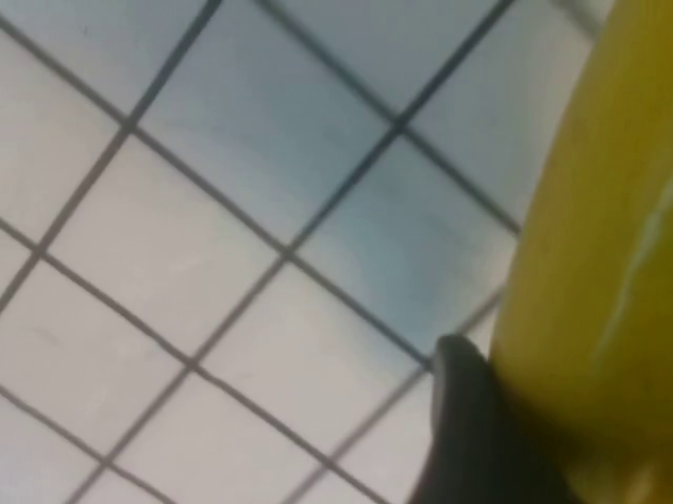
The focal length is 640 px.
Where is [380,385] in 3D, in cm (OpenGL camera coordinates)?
(1.2, -3.3, -17.4)

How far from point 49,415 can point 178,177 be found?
7.8cm

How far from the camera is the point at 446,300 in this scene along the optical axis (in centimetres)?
16.6

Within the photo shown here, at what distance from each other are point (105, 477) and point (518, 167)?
0.467 ft

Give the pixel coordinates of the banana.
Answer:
(589, 273)

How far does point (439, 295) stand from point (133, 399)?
8.8 cm

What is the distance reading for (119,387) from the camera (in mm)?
176

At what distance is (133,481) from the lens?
185 millimetres

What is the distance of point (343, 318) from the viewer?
0.552 feet

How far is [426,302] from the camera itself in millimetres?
166

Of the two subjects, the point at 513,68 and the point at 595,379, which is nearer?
the point at 595,379

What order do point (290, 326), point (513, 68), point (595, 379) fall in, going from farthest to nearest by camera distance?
point (290, 326) → point (513, 68) → point (595, 379)

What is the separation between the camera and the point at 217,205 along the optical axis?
0.524 feet

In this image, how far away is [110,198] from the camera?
0.525 ft

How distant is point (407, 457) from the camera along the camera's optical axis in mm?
181

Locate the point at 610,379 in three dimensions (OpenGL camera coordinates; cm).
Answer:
(3.5, -1.4, -8.2)

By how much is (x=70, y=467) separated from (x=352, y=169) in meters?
0.12

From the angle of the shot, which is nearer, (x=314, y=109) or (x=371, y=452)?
(x=314, y=109)
